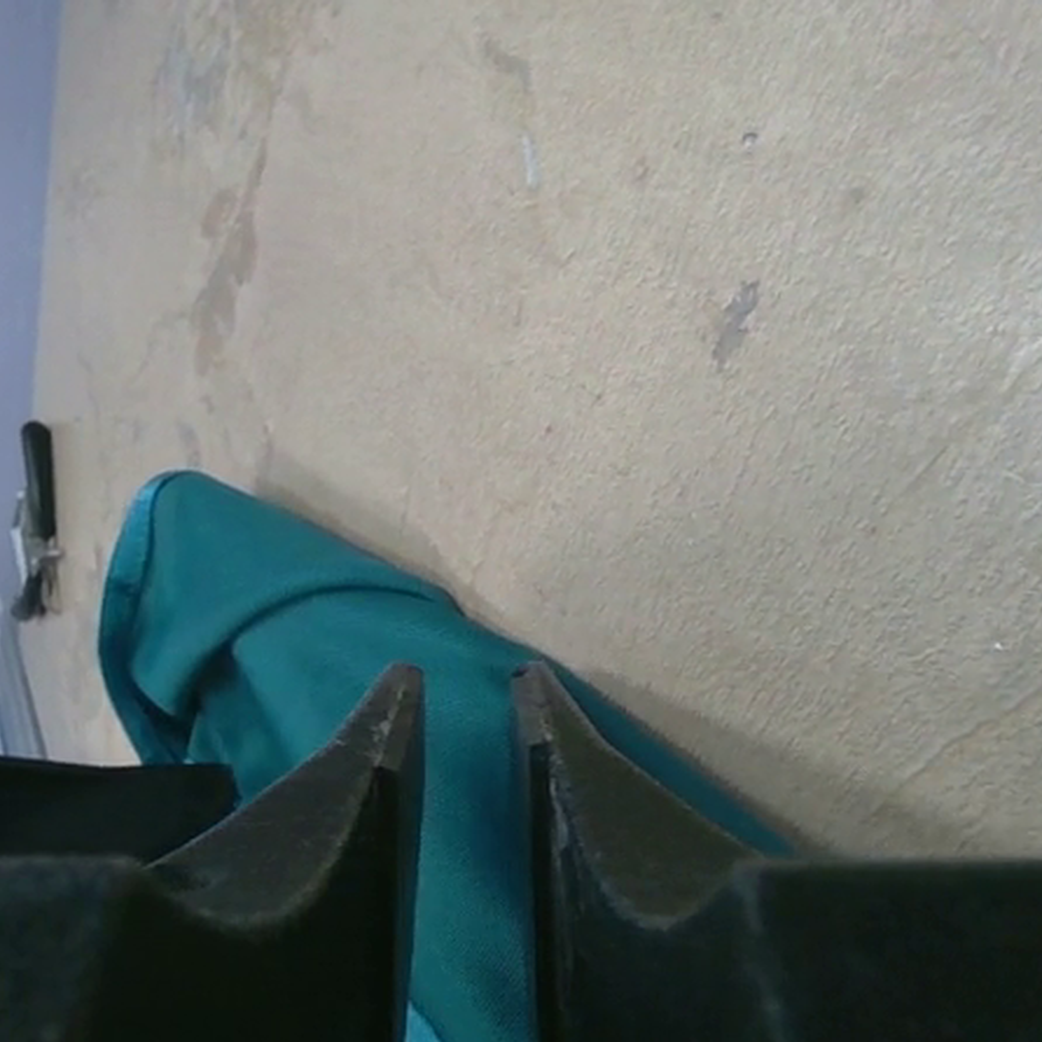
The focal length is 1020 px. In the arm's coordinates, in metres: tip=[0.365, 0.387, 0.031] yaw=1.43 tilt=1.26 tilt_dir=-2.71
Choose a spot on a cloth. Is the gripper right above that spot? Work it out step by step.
Cloth: at (262, 620)
Spot straight below the gripper: (541, 677)
Gap right in the image: about -0.073 m
Gap up in the image: about 0.008 m
Image right, in the arm's axes = (cos(yaw), sin(yaw)) = (cos(1.43), sin(1.43)) = (0.140, 0.990)
Image up, in the arm's axes = (-sin(yaw), cos(yaw)) = (-0.990, 0.140)
Move = gap right * image right + gap up * image up = -0.073 * (0.140, 0.990) + 0.008 * (-0.990, 0.140) = (-0.018, -0.071) m
New position = tip + move = (0.365, 0.387) + (-0.018, -0.071) = (0.347, 0.316) m
Length of the move = sqrt((-0.018)^2 + (-0.071)^2) = 0.073 m
Lined up (within 0.02 m)? 0.073 >= 0.02, so no
